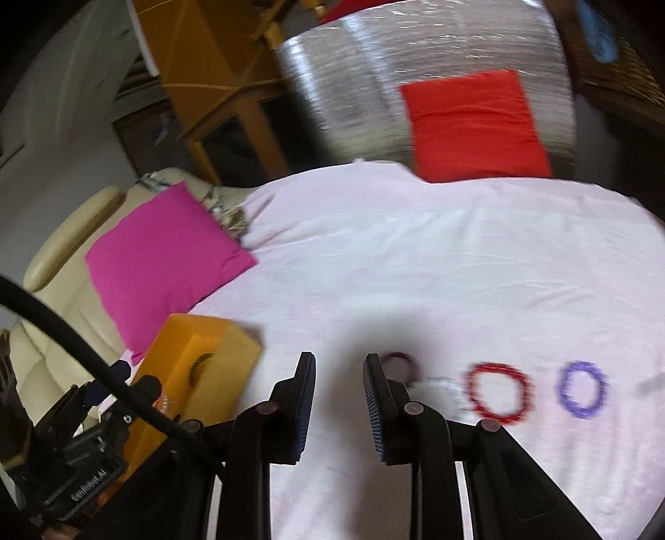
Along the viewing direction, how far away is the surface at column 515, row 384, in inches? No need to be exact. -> about 7 in
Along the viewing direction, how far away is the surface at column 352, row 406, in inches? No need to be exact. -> about 9 in
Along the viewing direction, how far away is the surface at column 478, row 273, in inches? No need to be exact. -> about 11 in
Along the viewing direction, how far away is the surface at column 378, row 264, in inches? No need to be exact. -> about 15 in
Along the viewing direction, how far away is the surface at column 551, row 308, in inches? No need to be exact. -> about 8 in
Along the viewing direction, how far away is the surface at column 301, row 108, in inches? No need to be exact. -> about 32 in
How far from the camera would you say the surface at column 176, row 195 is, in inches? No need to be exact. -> about 22 in
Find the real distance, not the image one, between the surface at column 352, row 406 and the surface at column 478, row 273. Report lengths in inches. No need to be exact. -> about 8 in
